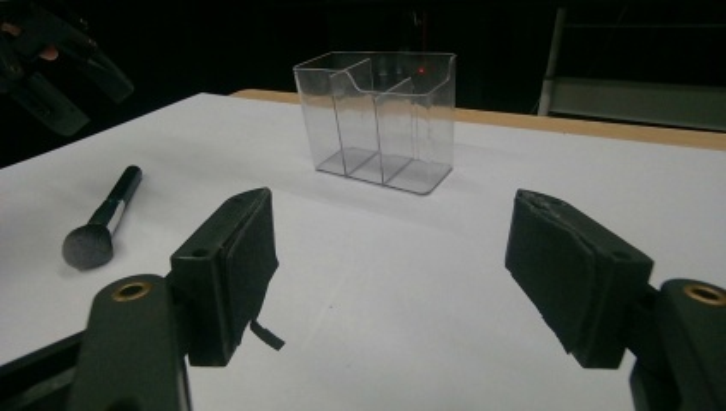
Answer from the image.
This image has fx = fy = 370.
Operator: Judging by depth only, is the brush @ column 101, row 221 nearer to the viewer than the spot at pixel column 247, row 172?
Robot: yes
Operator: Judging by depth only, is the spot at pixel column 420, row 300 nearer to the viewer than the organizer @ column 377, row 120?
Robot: yes
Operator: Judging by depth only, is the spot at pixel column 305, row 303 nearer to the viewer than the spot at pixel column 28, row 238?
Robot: yes
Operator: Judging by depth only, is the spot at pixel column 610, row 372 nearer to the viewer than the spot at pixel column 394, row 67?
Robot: yes
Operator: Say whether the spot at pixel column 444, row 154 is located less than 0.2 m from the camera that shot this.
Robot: no
